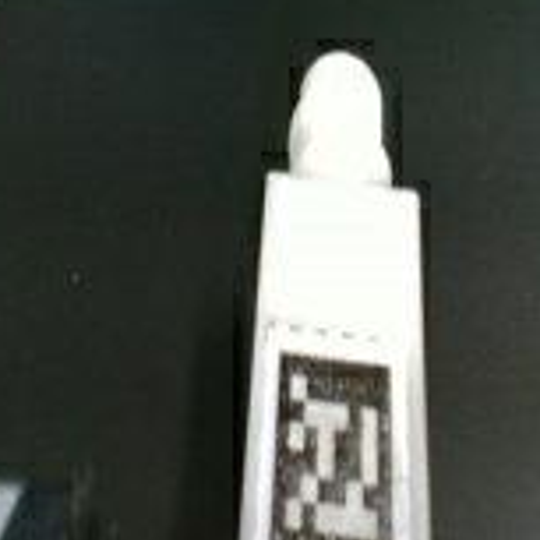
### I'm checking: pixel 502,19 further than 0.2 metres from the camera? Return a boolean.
false

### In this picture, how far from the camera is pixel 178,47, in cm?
About 16.3 centimetres from the camera.

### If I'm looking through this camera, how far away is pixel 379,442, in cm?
It's 9.0 centimetres away.

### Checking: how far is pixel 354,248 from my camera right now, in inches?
Its depth is about 4.0 inches.

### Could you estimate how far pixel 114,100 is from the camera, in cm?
The camera is 15.7 centimetres from pixel 114,100.

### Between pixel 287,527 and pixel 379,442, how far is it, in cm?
Just about 1.7 centimetres.

